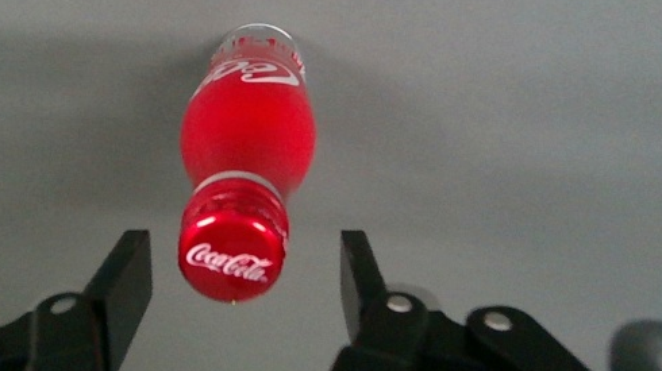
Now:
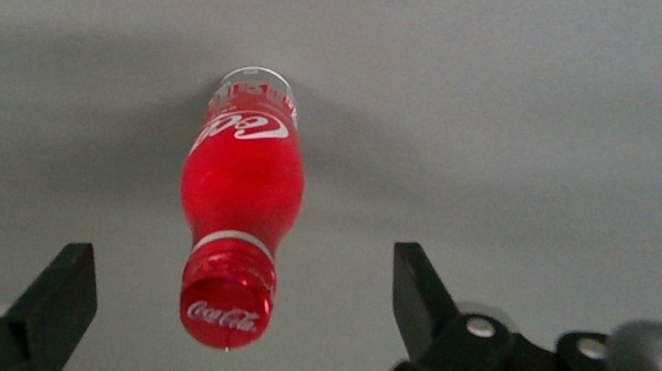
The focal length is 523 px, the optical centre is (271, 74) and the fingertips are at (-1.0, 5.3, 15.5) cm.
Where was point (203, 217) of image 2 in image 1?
[206, 159]
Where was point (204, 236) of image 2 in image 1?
[207, 177]
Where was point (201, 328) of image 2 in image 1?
[204, 276]
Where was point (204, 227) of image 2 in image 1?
[207, 168]
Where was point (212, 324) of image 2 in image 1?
[216, 271]
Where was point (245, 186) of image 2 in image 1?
[253, 127]
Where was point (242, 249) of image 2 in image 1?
[250, 189]
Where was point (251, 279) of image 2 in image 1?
[261, 221]
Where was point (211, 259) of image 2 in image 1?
[215, 198]
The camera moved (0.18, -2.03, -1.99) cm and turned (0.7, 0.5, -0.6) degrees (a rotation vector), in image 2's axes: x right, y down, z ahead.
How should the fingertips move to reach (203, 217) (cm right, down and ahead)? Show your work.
Match in image 1: (206, 159)
Lens distortion: small
Corrected for the turn = (206, 159) rotated by (-0.7, -0.5, 0.6) degrees = (200, 165)
Shift in y = 165 - 217 = -52 px
Pixels from centre = 165 - 74 = 91 px
Depth = (focal length · move down - pixels from centre · move ahead) / shift = (523 · (-2.03) - 91 · (-1.99)) / (-52) = (-1061.69 - (-181.09)) / (-52) = -880.6 / (-52) = 16.9 cm
Right of the camera = (x - centre x) · depth / focal length = (203 - 271) · 16.9 / 523 = -2.2 cm
Down from the camera = (y - centre y) · depth / focal length = (217 - 74) · 16.9 / 523 = 4.6 cm
Offset = (right, down, depth) - fingertips = (-2.2, 4.6, 16.9) - (-1.0, 5.3, 15.5) = (-1.2, -0.7, 1.4) cm
Between the fingers? maybe
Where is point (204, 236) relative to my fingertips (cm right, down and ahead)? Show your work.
Match in image 1: (207, 177)
Lens distortion: small
Corrected for the turn = (207, 177) rotated by (-0.7, -0.5, 0.6) degrees = (201, 183)
Shift in y = 183 - 236 = -53 px
Pixels from centre = 183 - 74 = 109 px
Depth = (focal length · move down - pixels from centre · move ahead) / shift = (523 · (-2.03) - 109 · (-1.99)) / (-53) = (-1061.69 - (-216.91)) / (-53) = -844.78 / (-53) = 15.9 cm
Right of the camera = (x - centre x) · depth / focal length = (204 - 271) · 15.9 / 523 = -2.0 cm
Down from the camera = (y - centre y) · depth / focal length = (236 - 74) · 15.9 / 523 = 4.9 cm
Offset = (right, down, depth) - fingertips = (-2.0, 4.9, 15.9) - (-1.0, 5.3, 15.5) = (-1.0, -0.4, 0.4) cm
Between the fingers? yes
